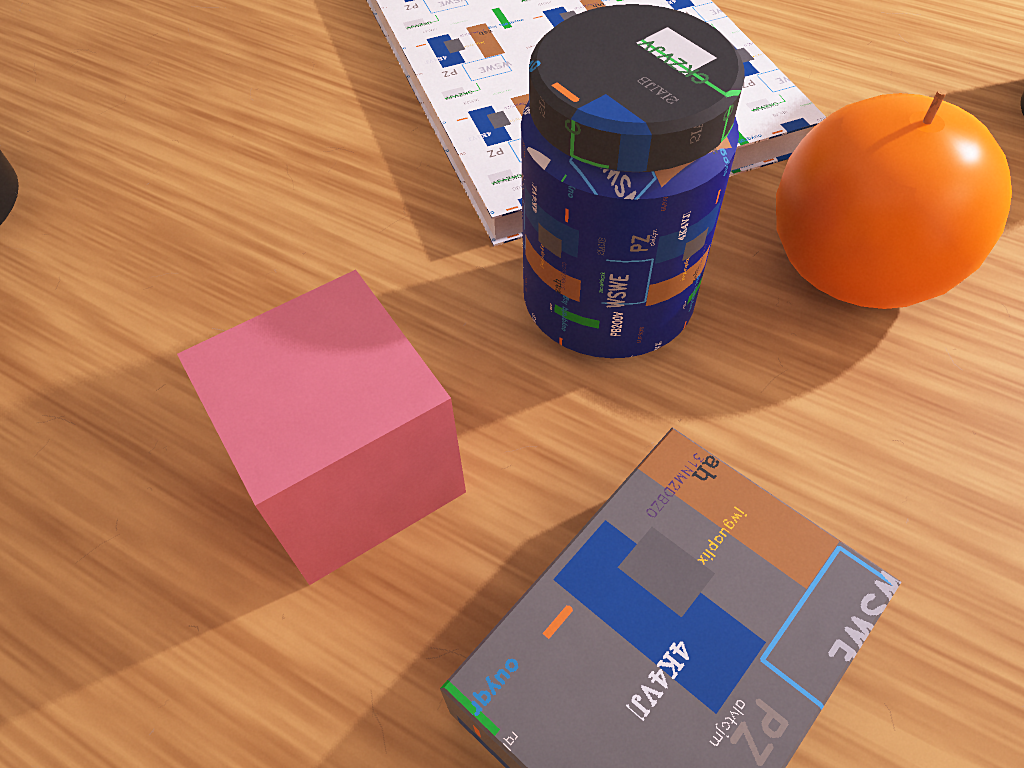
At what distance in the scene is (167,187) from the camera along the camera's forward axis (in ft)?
1.04

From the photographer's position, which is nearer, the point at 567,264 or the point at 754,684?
the point at 754,684

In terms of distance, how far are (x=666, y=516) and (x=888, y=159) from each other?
0.410ft

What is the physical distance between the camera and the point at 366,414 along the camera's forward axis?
191 millimetres

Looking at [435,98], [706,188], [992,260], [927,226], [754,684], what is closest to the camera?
[754,684]

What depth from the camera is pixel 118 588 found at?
222 millimetres

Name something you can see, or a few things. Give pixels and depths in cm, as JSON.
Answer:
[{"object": "block", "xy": [330, 422], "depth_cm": 19.0}, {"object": "box", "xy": [673, 630], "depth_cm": 18.3}]

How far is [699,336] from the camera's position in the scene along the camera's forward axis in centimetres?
26.8

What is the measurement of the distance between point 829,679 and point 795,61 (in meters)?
0.28

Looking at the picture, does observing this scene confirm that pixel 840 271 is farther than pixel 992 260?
No

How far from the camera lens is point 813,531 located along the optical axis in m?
0.20

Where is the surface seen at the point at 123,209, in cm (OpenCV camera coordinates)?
(-15.5, -7.0, 31.0)

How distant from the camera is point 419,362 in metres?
0.20

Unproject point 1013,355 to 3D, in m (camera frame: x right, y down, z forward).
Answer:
(0.168, -0.010, 0.260)

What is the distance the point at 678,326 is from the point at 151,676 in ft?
0.61

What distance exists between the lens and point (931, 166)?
0.734ft

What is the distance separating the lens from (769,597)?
0.19 metres

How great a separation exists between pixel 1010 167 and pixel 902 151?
0.406 ft
